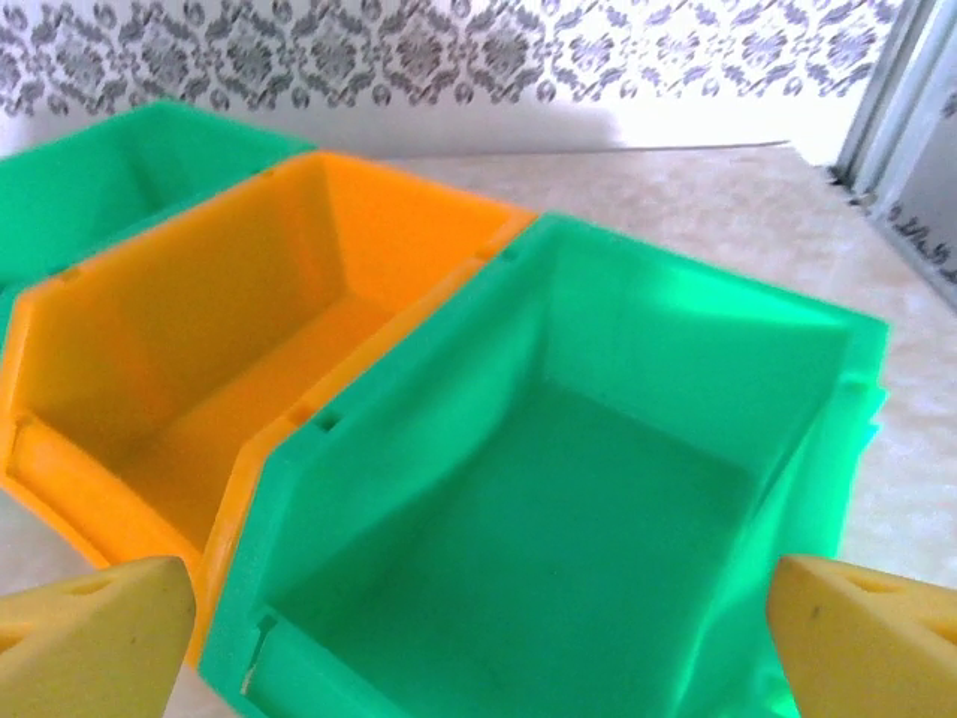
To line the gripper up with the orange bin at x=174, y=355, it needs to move 124 mm to the left.
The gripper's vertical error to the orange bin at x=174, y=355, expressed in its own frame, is 28 mm down.
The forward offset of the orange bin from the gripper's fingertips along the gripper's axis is 149 mm.
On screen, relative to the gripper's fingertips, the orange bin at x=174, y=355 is higher.
